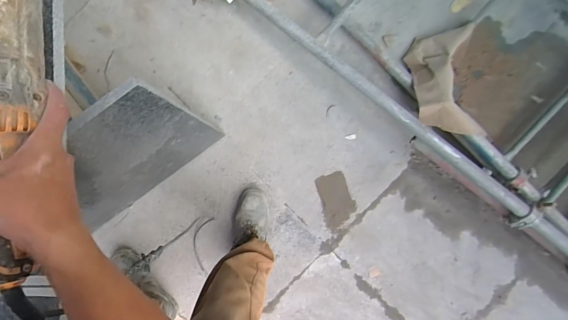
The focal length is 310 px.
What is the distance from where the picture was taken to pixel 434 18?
42.85 inches

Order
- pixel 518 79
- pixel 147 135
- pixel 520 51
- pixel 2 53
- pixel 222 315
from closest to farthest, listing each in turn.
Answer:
pixel 2 53 → pixel 222 315 → pixel 147 135 → pixel 518 79 → pixel 520 51

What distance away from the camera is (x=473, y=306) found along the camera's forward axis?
45.25 inches

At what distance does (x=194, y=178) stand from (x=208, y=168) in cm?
5.8

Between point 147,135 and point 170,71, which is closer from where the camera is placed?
point 147,135

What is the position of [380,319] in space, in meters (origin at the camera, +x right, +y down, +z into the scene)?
(0.352, 0.582, 1.138)

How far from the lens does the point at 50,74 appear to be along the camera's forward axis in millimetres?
348

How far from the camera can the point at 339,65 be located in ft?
3.099

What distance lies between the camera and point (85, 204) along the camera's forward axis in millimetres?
810

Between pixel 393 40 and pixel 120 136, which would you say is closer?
pixel 120 136

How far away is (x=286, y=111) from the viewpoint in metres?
1.097

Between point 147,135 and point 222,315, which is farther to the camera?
point 147,135

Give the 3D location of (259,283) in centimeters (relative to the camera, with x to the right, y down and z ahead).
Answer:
(-6.4, 31.7, 80.1)

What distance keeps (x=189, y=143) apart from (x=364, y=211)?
2.173ft

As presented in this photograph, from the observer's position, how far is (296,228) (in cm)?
113.2

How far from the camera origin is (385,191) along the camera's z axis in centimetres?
114.7

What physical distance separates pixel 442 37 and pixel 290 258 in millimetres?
932

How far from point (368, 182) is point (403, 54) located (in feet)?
1.534

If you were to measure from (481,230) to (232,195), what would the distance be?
0.932 metres

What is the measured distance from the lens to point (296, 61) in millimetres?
1096

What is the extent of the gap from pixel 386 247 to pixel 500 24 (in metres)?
0.873

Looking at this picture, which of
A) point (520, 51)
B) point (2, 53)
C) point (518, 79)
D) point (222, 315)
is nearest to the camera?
point (2, 53)

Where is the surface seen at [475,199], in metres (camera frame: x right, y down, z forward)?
(0.716, 0.147, 1.161)
